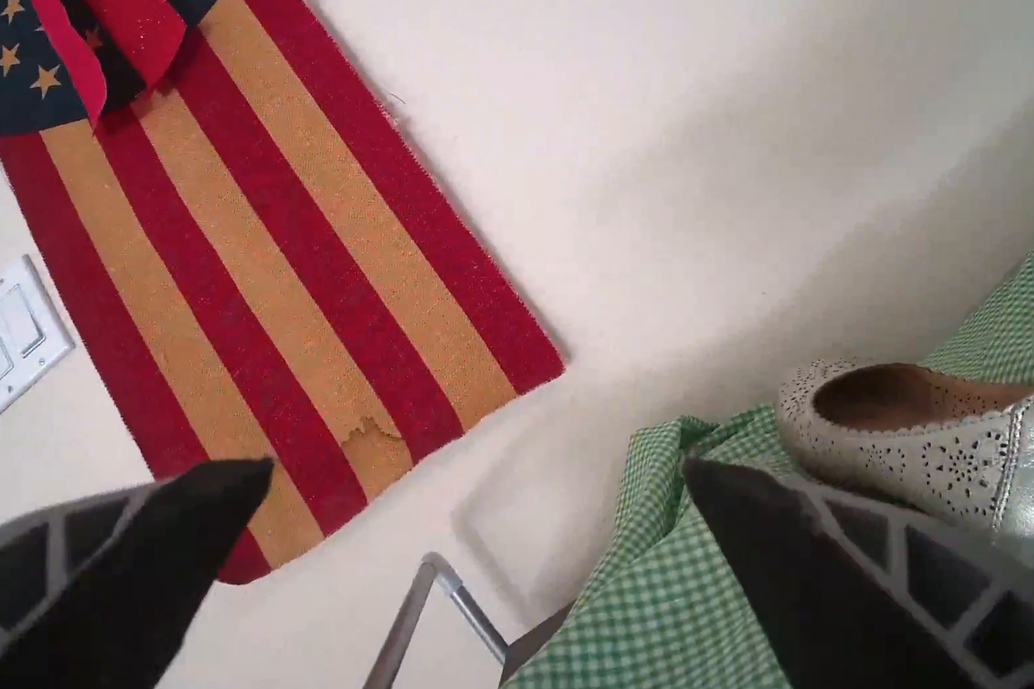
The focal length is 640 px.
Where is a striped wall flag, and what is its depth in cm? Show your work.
Location: (273, 288)
Opposite edges: (67, 307), (371, 94)
Span in pixels = √((371 - 67)² + (307 - 94)²) = 371 px
Real span ≈ 33.5 cm
Depth = focal length × real span / span in pixels = 640 × 33.5 / 371 = 57.8 cm
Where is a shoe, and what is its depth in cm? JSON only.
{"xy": [1008, 461], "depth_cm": 19.6}
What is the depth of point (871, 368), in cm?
35.9
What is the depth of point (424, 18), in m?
0.56
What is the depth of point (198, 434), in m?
0.53
